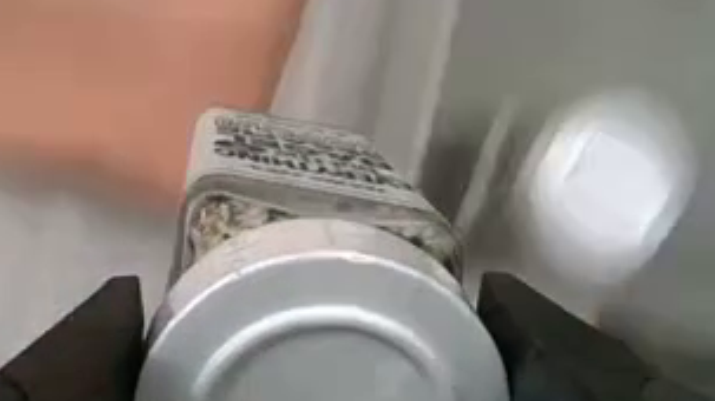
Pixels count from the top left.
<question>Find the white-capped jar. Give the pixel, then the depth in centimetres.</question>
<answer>(322, 373), 9.1 centimeters</answer>
